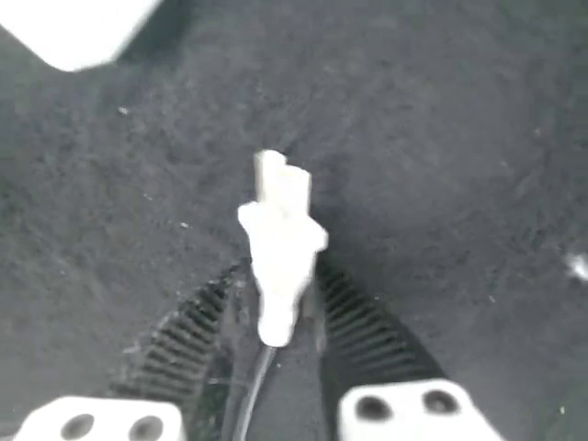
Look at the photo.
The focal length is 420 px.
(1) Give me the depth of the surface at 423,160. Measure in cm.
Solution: Roughly 10.5 cm from the viewpoint.
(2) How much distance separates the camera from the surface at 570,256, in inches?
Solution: Roughly 4.6 in from the viewpoint.
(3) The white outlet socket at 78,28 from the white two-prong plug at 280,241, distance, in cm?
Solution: Just about 6.4 cm.
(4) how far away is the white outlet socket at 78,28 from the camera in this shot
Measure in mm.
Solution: Depth: 78 mm.
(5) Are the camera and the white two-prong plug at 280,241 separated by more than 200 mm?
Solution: No
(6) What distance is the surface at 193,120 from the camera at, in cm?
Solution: 10.2 cm.
